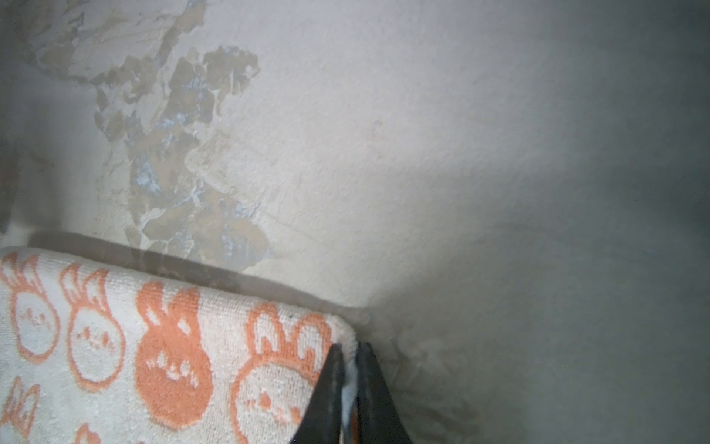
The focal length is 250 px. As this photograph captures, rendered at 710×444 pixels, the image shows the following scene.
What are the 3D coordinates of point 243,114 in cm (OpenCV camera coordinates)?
(-5.4, -4.9, 12.6)

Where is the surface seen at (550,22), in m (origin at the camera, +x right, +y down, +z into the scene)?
(0.070, -0.064, 0.087)

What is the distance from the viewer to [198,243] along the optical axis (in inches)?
5.07

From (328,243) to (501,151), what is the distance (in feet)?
0.240

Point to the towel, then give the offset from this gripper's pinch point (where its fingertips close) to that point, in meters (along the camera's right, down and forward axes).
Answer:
[173,346], offset (-0.087, 0.009, 0.029)

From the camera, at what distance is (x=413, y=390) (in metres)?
0.092

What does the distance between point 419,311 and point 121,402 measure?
0.164 m

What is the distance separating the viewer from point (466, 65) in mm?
95

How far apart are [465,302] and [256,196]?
3.90 inches

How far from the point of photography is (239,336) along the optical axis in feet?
0.365

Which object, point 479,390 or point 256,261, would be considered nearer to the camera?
point 479,390

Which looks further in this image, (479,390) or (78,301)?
(78,301)

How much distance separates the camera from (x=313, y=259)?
0.356 feet

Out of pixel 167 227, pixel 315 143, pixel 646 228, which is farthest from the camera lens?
pixel 167 227

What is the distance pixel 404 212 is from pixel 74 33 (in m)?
0.262

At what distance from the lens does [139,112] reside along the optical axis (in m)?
0.150

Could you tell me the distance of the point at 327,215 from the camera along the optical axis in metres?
0.108

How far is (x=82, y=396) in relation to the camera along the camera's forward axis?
0.474 feet
